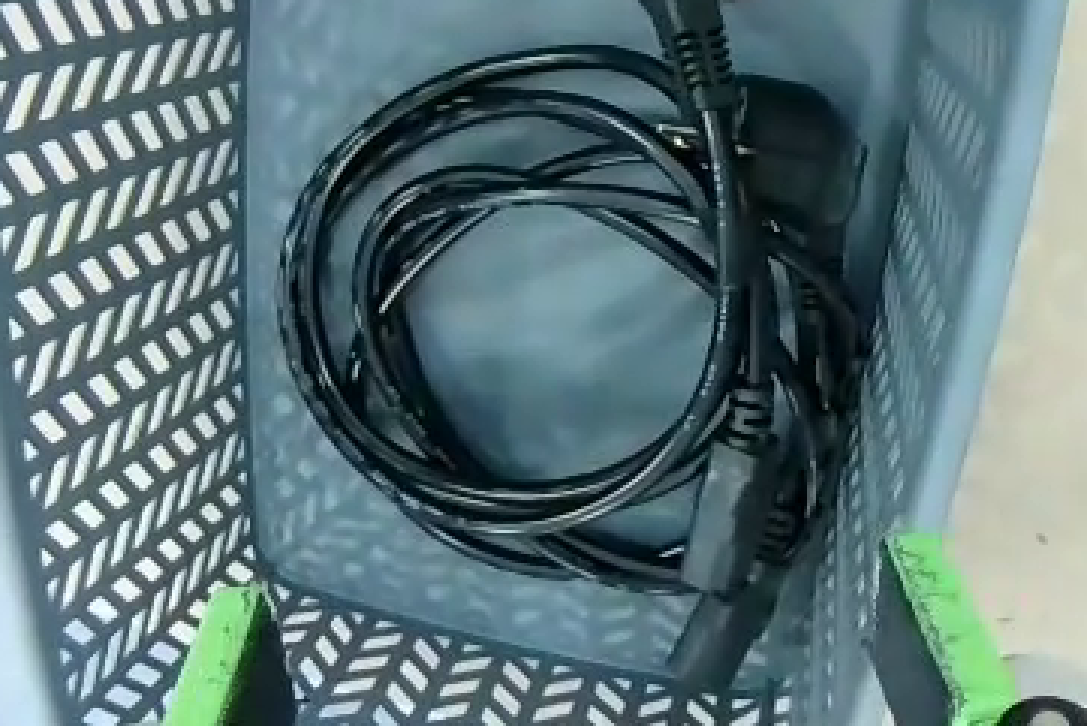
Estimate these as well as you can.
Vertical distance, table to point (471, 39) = 0.0 centimeters.
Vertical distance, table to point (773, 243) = 3.2 centimeters.
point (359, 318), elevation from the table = 1.9 centimeters.
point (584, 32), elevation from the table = 0.0 centimeters.
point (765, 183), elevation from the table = 2.4 centimeters.
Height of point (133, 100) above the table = 6.3 centimeters.
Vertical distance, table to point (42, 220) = 10.0 centimeters.
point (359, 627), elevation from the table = 1.7 centimeters.
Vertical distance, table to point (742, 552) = 2.5 centimeters.
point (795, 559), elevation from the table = 1.5 centimeters.
